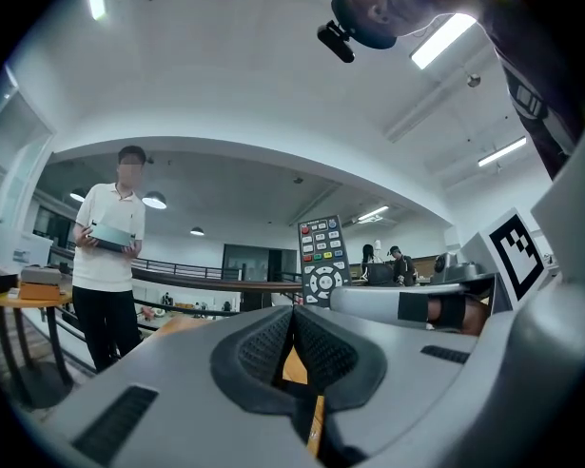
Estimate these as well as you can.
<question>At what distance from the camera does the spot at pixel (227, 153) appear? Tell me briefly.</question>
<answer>Looking through the camera, the spot at pixel (227, 153) is about 131 cm away.</answer>
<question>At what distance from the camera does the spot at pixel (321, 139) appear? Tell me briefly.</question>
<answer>Looking through the camera, the spot at pixel (321, 139) is about 160 cm away.</answer>
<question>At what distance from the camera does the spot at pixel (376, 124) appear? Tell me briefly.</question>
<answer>Looking through the camera, the spot at pixel (376, 124) is about 210 cm away.</answer>
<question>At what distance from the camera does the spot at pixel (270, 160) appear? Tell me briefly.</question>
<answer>Looking through the camera, the spot at pixel (270, 160) is about 143 cm away.</answer>
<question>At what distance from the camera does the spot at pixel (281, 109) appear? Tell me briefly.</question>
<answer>Looking through the camera, the spot at pixel (281, 109) is about 153 cm away.</answer>
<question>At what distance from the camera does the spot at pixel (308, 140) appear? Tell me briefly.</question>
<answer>Looking through the camera, the spot at pixel (308, 140) is about 153 cm away.</answer>
